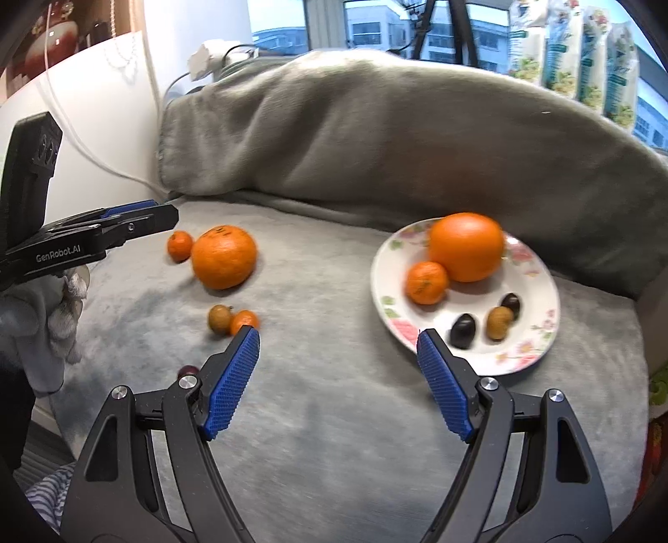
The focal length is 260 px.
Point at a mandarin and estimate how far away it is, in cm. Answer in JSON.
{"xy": [427, 282], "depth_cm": 20.2}
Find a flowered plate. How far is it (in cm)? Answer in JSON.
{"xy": [530, 347], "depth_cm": 15.1}
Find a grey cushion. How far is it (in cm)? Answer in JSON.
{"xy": [334, 418], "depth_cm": 16.0}
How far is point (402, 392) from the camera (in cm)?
16.9
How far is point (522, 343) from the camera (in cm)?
16.0
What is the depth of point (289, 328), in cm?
22.0
